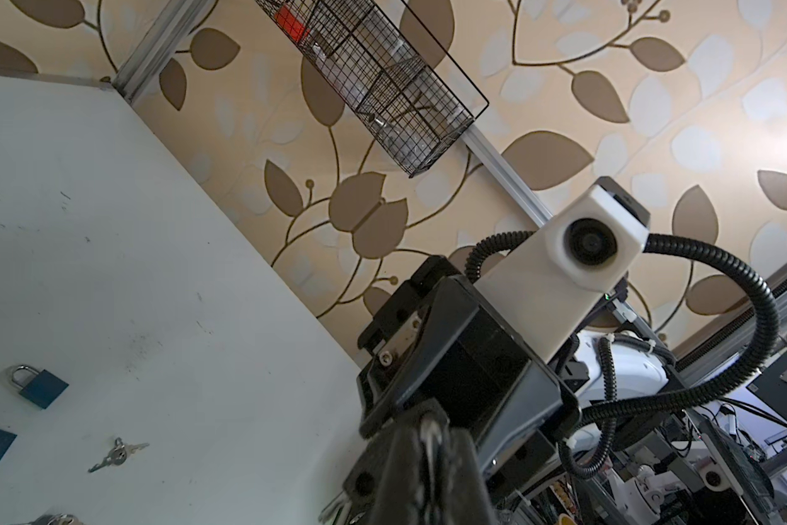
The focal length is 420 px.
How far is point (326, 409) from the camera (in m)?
0.62
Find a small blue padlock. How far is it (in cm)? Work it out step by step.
Position in the image: (43, 387)
Opposite edges: (11, 369), (57, 397)
Size in pixels = sqrt((57 - 11)^2 + (397 - 369)^2) = 54 px
Real size ≈ 4.5 cm
Distance from the camera = focal length * real size / size in pixels = 420 * 4.5 / 54 = 35.0 cm
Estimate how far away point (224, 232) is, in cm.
70.8
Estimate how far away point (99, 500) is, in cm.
35.7
